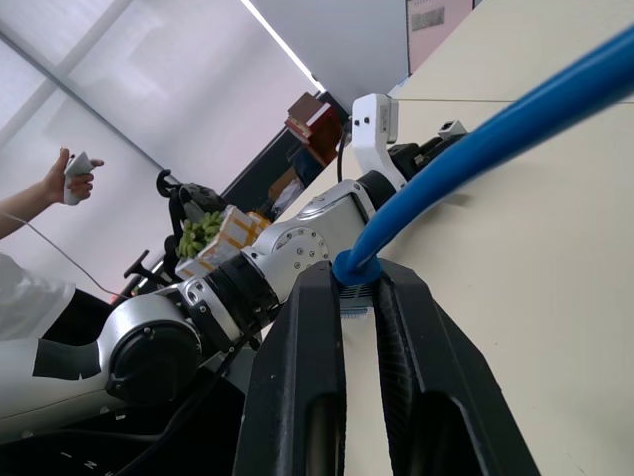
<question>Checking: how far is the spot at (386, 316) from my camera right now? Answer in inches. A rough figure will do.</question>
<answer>approximately 3 inches</answer>
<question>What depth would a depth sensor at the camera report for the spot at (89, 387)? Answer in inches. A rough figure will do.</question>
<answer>approximately 10 inches</answer>
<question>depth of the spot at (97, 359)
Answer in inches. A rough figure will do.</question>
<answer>approximately 11 inches</answer>
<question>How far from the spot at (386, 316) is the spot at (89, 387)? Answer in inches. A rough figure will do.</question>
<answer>approximately 10 inches</answer>
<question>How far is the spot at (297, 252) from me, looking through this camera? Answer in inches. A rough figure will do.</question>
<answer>approximately 12 inches</answer>
